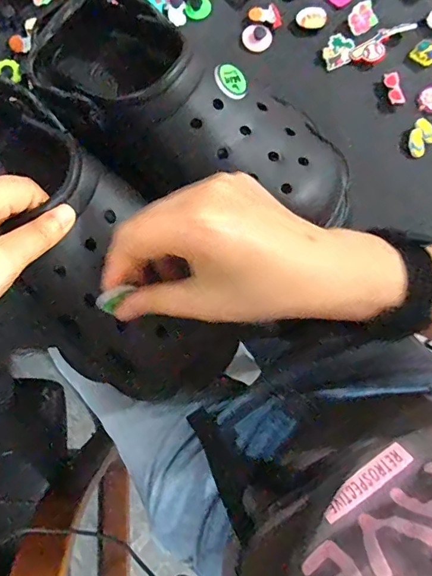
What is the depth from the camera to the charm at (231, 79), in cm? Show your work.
Edge pixels: (231, 64), (231, 98)
True size across the view: about 2.4 cm
Apparent size = 98 - 64 = 34 px
Focal length: about 440 px
Distance = focal length * true size / apparent size = 440 * 2.4 / 34 = 31.1 cm
